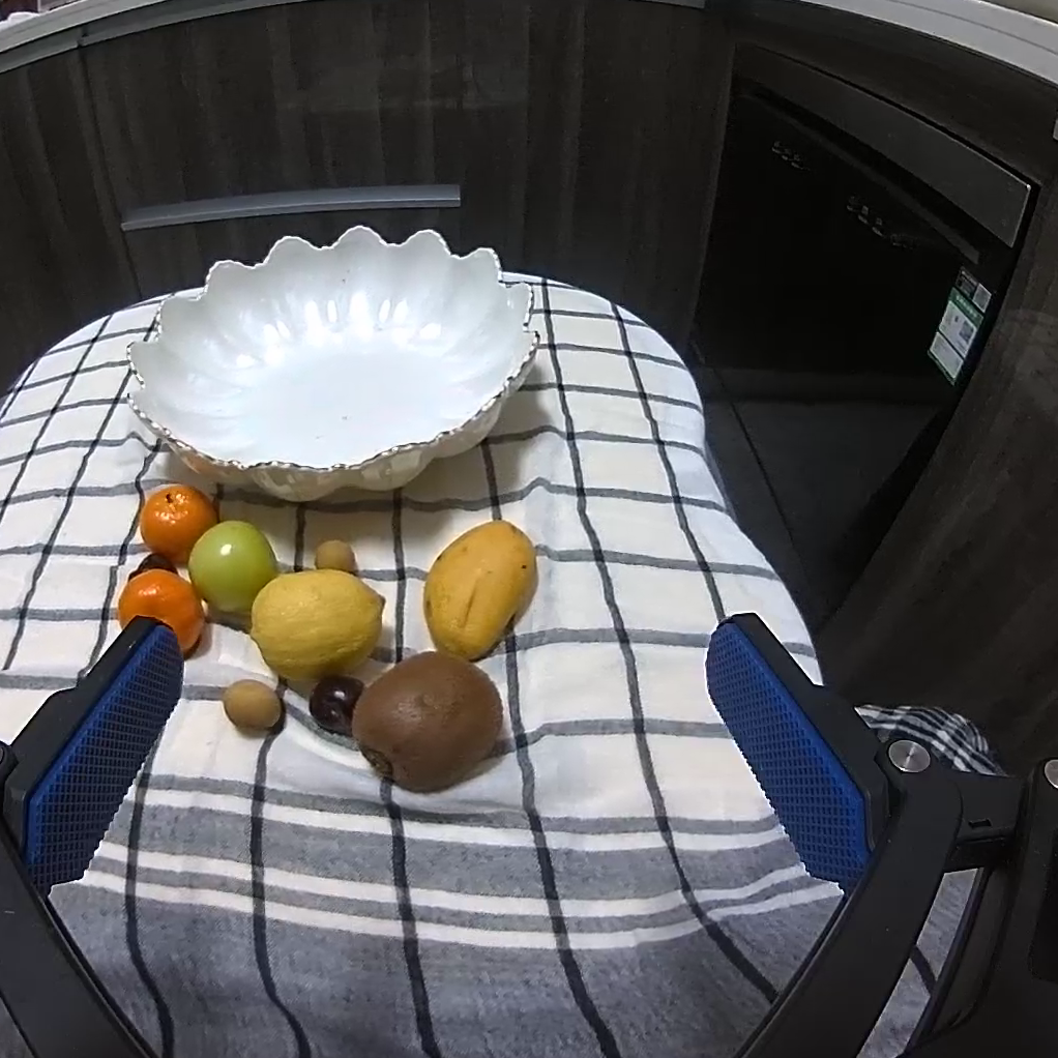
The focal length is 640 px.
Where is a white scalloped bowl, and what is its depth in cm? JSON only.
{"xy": [331, 374], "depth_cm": 48.9}
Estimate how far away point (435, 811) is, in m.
0.242
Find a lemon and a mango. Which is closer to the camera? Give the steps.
Lemon: pixel (316, 624), depth ≈ 28.0 cm
Mango: pixel (478, 588), depth ≈ 30.8 cm
Compare the depths: 28.0 < 30.8
Closer: lemon
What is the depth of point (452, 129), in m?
0.882
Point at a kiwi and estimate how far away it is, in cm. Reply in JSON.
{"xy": [427, 717], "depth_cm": 23.8}
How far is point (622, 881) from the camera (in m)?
0.216
